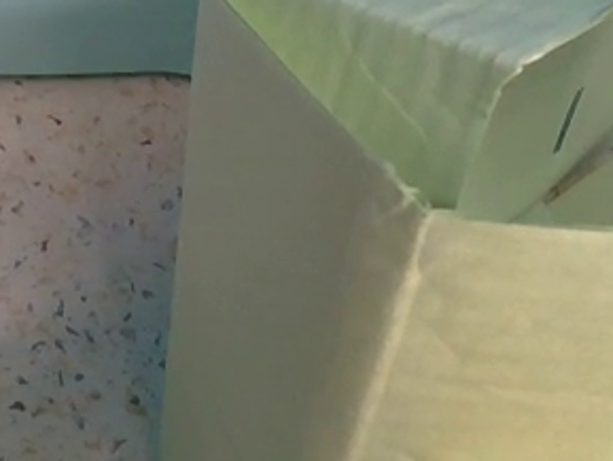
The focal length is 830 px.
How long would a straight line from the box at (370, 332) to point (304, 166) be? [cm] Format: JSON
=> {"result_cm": 1.7}
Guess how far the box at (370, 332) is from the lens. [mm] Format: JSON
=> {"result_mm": 79}
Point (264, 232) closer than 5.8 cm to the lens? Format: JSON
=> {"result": false}
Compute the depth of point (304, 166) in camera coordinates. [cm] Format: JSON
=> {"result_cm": 8.3}
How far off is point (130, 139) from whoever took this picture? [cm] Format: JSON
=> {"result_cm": 18.9}
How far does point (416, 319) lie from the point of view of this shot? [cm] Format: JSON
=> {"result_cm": 7.7}
